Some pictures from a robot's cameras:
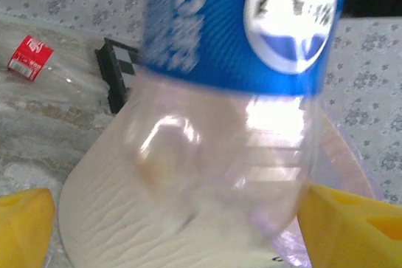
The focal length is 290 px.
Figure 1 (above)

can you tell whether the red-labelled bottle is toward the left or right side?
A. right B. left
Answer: B
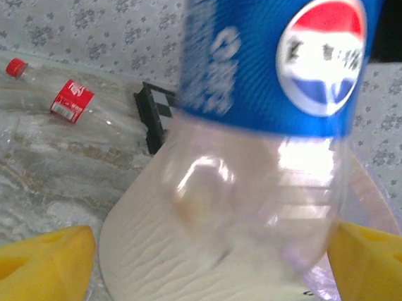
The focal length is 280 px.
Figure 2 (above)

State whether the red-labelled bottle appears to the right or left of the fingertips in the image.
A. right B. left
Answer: B
